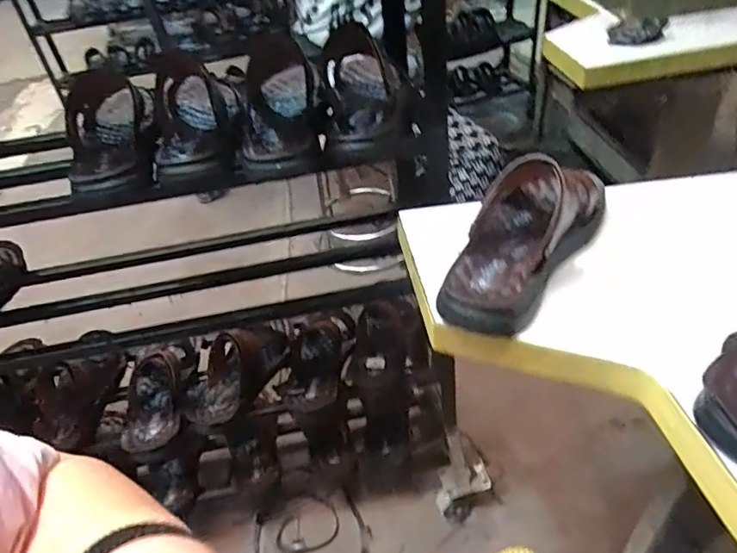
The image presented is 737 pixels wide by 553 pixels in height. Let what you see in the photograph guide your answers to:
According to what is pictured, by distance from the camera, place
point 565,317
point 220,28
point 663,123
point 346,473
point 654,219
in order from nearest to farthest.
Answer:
point 565,317 → point 654,219 → point 346,473 → point 663,123 → point 220,28

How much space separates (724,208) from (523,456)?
0.835 metres

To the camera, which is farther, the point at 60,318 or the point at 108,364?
the point at 108,364

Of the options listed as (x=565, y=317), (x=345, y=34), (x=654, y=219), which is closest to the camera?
(x=565, y=317)

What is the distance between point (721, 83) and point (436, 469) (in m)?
0.963

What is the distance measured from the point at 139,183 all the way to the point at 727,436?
0.608 meters

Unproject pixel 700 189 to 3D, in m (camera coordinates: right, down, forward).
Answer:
(0.389, -0.102, 0.617)

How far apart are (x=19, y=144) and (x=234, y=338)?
1.495ft

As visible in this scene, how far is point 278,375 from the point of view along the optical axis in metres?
0.948

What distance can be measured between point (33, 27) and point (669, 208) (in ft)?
7.586

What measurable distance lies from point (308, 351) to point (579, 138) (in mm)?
1460

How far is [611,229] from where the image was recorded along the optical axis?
0.586 m

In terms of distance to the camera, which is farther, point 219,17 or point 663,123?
point 219,17

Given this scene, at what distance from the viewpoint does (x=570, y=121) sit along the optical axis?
1897 millimetres

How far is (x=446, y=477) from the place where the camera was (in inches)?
41.03

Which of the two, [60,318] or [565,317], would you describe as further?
[60,318]

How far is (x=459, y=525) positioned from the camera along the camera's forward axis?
105.2cm

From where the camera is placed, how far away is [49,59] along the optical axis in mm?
2262

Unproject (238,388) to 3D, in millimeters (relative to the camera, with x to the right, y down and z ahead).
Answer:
(-232, 200, 935)

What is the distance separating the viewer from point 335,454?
104.6 centimetres

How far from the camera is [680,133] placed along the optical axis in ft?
3.989

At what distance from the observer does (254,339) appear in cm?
98.0

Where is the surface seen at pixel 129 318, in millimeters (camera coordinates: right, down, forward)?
(-387, 68, 852)
